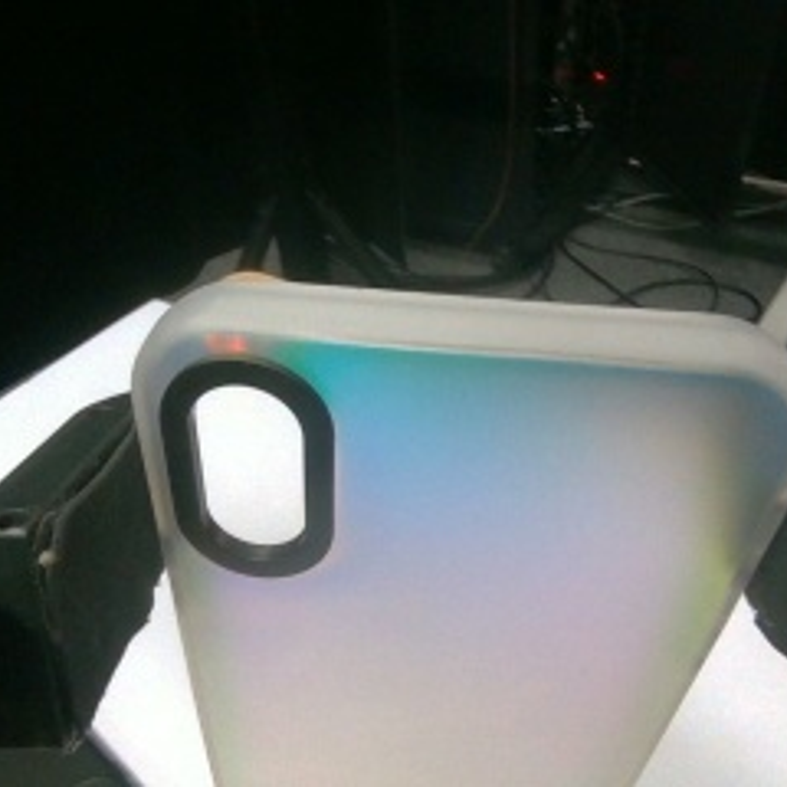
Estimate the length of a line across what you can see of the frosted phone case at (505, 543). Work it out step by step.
True size ~ 6.4 cm
Edges: (162, 530), (758, 554)
Size in the image = sqrt((758 - 162)**2 + (554 - 530)**2) = 596 px
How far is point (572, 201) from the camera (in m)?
1.829
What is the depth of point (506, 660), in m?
0.086
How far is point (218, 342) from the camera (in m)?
0.066
